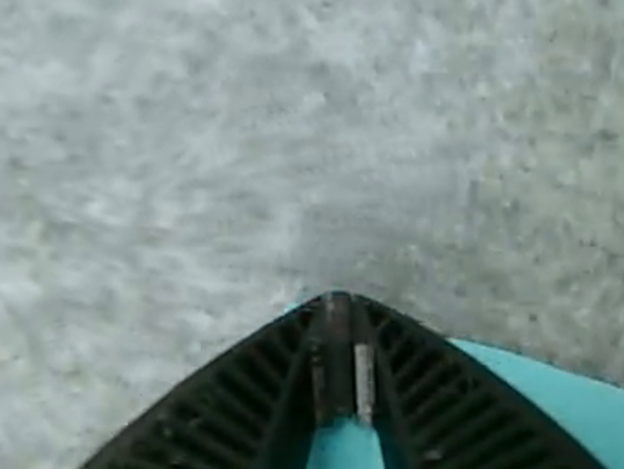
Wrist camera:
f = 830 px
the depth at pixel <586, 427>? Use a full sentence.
Looking through the camera, pixel <586, 427> is about 5.4 inches away.
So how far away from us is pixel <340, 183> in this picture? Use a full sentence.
The scene depth at pixel <340, 183> is 5.3 inches.
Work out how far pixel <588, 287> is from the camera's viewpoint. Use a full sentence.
Pixel <588, 287> has a depth from the camera of 5.4 inches.
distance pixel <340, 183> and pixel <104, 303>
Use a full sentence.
Pixel <340, 183> and pixel <104, 303> sit about 1.7 inches from each other.
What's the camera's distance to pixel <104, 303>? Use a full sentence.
Measured from the camera, pixel <104, 303> is 5.4 inches away.
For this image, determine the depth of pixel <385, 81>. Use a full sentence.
Pixel <385, 81> lies at roughly 5.2 inches from the camera.
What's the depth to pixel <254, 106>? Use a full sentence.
Pixel <254, 106> lies at roughly 5.2 inches from the camera.
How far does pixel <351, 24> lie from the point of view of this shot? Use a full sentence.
The photo places pixel <351, 24> at a depth of 5.2 inches.
